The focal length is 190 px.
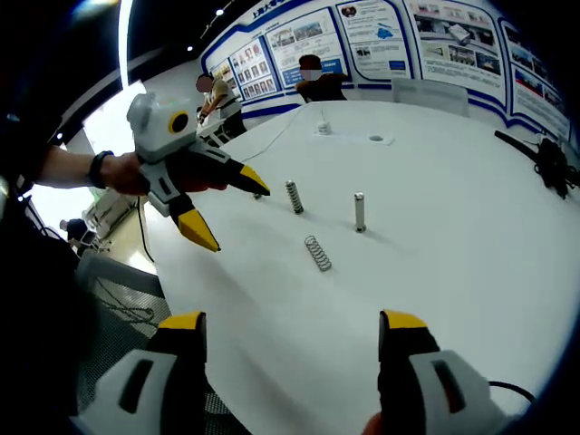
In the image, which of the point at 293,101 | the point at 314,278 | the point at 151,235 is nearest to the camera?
the point at 314,278

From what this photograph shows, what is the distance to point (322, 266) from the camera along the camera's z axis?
0.222 meters

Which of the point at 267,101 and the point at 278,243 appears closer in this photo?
the point at 278,243

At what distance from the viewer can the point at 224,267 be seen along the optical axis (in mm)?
268

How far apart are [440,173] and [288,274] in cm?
34.2

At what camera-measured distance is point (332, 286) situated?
0.204 m

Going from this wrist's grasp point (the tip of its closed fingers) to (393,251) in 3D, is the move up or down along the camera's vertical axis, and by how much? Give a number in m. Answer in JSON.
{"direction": "up", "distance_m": 0.029}

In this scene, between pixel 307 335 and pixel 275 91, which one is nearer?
pixel 307 335

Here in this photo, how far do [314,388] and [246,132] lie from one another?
0.994 metres

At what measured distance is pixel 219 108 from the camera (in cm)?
200.2

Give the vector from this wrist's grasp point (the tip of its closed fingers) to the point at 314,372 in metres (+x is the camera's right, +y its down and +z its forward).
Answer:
(0.016, 0.078, 0.015)

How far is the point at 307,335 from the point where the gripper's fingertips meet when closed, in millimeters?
69

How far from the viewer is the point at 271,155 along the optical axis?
0.526 m

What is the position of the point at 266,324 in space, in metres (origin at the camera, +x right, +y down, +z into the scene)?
(-0.029, 0.111, 0.190)

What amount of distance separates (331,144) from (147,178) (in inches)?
17.52

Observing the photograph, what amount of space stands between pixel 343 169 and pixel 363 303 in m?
0.278

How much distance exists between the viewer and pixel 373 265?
8.12 inches

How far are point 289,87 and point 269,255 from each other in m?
2.931

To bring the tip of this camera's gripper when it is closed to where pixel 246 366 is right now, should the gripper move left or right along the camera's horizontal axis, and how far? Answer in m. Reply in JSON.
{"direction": "left", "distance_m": 0.053}

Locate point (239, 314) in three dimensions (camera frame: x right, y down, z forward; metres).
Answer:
(-0.065, 0.108, 0.206)

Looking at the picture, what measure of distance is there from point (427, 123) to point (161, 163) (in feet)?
2.445

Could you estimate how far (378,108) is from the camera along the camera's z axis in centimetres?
69.0

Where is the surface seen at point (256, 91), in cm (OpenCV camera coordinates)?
(-64.7, -235.1, 274.5)

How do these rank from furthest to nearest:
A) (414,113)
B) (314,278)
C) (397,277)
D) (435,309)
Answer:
(414,113)
(314,278)
(397,277)
(435,309)

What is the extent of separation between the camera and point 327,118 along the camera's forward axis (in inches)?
27.34

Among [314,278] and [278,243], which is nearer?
[314,278]

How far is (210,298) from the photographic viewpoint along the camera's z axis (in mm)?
232
